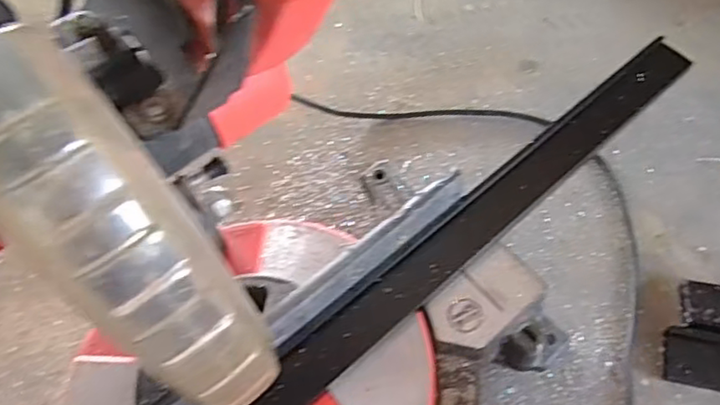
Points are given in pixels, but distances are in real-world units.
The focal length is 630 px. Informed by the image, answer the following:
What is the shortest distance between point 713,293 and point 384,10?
0.493 m

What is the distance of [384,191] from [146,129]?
362mm

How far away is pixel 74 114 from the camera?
181 millimetres

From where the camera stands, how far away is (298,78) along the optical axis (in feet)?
2.352

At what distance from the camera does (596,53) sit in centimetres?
70.1

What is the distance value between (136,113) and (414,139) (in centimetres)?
42.4

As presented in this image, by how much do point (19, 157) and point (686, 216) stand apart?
23.66 inches

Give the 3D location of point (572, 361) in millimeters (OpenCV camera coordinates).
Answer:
(188, 141, 543)

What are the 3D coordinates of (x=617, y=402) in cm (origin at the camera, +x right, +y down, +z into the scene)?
(21.9, 17.1, 52.0)

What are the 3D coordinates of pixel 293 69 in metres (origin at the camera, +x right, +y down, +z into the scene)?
(-0.074, -0.153, 0.722)

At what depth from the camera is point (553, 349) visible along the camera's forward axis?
21.23 inches

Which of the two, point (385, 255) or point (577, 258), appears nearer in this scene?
point (385, 255)

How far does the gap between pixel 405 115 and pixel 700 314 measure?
35.7 cm

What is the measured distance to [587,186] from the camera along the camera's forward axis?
2.060ft

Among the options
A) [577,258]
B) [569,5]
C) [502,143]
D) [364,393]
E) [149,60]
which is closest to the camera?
[149,60]

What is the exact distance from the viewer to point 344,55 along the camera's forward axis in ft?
2.424

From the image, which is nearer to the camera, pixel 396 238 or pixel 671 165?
pixel 396 238

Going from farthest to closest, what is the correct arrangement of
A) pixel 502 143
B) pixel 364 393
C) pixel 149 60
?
pixel 502 143
pixel 364 393
pixel 149 60

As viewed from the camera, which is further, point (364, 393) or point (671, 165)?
point (671, 165)

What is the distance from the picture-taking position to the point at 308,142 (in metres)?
0.681

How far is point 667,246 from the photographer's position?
590 mm

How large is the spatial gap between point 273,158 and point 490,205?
25.4cm

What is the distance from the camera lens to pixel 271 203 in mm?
646
